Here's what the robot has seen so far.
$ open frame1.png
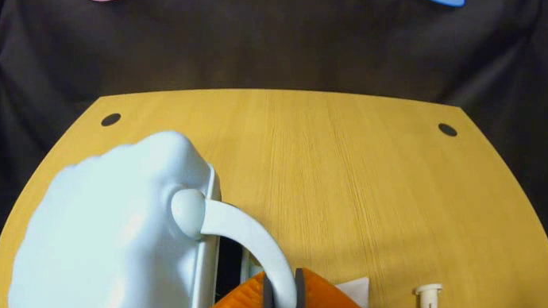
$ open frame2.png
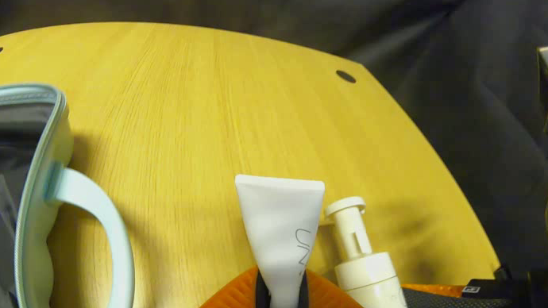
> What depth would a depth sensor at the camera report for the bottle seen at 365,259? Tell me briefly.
Estimated at 16.4 cm.
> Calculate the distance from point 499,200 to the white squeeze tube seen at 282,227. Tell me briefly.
Roughly 74.8 cm.
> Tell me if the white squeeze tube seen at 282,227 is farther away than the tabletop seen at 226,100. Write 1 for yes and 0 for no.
0
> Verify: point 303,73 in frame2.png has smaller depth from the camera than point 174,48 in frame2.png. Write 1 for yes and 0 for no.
0
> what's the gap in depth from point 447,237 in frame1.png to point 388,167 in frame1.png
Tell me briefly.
Approximately 10.5 cm.
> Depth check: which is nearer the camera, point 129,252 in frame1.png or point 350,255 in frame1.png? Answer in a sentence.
Point 129,252 in frame1.png is closer to the camera.
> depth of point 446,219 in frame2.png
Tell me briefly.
33.5 cm from the camera.
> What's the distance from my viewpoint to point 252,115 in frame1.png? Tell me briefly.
Estimated at 48.0 cm.
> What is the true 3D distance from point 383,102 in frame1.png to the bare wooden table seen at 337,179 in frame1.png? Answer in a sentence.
It comes to 30.9 cm.
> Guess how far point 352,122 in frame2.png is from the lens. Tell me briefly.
Approximately 42.8 cm.
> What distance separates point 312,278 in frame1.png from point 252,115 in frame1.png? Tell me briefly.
Around 39.8 cm, point to point.
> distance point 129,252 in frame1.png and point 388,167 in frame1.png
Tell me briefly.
Best guess: 37.3 cm.
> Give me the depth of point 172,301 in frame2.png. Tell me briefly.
15.4 cm, roughly.
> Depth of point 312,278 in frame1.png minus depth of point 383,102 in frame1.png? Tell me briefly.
-42.2 cm.
